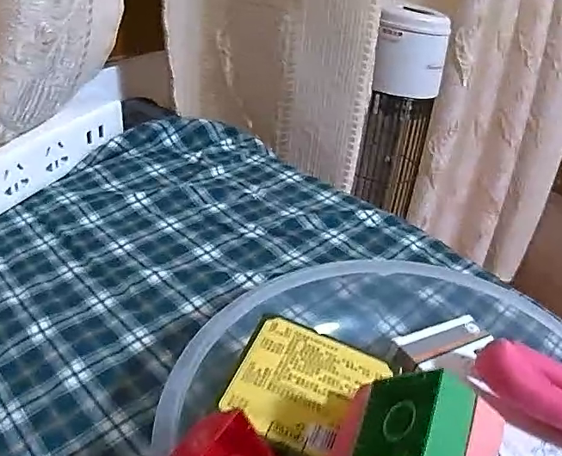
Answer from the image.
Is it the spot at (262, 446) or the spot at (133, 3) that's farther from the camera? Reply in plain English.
Depth comparison of the spot at (262, 446) and the spot at (133, 3): the farther is the spot at (133, 3).
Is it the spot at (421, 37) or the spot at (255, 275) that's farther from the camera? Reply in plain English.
Depth comparison of the spot at (421, 37) and the spot at (255, 275): the farther is the spot at (421, 37).
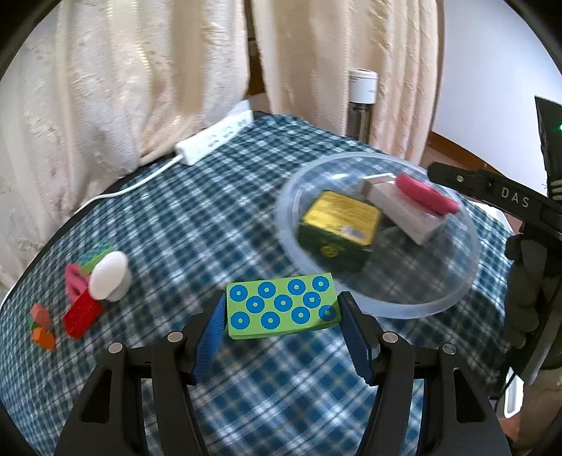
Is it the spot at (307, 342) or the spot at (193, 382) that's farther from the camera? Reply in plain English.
Depth comparison of the spot at (307, 342) and the spot at (193, 382): the farther is the spot at (307, 342).
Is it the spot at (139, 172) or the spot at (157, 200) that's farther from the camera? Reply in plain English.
Depth comparison of the spot at (139, 172) and the spot at (157, 200): the farther is the spot at (139, 172).
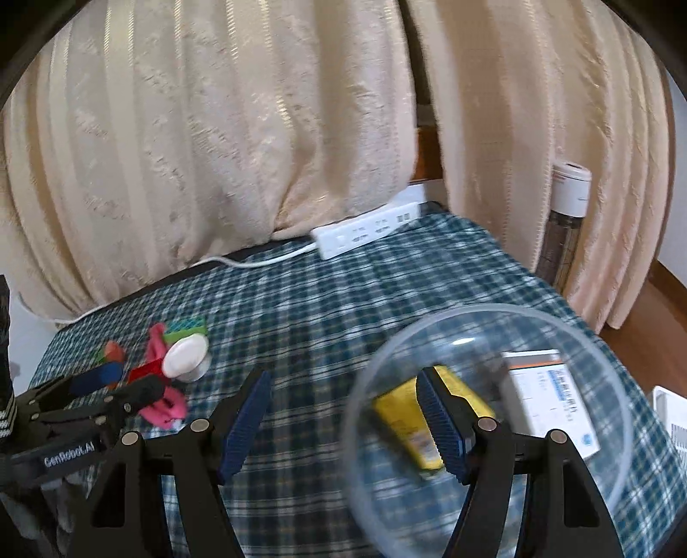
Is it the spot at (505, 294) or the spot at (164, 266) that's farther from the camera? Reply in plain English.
Depth comparison of the spot at (505, 294) and the spot at (164, 266): the farther is the spot at (164, 266).
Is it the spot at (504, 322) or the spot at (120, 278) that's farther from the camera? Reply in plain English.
Depth comparison of the spot at (504, 322) and the spot at (120, 278): the farther is the spot at (120, 278).
